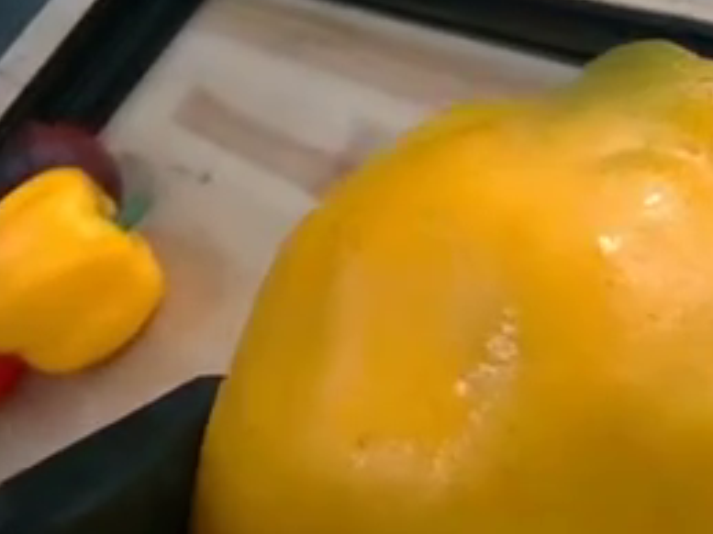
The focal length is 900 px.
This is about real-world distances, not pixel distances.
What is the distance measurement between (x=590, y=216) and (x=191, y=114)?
44.0 centimetres

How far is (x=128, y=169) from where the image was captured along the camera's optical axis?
503 millimetres

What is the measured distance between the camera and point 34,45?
651 millimetres

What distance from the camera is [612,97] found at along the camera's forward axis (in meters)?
0.09

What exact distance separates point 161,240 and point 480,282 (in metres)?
0.39

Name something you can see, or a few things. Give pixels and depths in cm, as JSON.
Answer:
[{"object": "yellow pepper", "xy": [64, 271], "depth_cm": 38.7}]

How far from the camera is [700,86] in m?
0.09

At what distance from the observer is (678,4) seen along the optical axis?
0.33 m

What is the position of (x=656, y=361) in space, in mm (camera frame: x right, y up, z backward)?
(24, -8, -68)

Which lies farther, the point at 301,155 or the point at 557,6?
the point at 301,155

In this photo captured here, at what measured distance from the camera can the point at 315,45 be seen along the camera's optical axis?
1.504 feet

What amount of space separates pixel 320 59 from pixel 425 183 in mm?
380

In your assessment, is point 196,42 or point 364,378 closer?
point 364,378

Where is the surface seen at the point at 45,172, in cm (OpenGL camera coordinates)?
(-14.8, 4.6, -44.9)

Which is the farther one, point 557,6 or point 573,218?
point 557,6

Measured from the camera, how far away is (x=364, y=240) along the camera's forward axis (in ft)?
0.27

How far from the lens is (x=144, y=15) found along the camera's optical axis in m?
0.55

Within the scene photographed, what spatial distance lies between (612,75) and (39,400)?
40.0cm
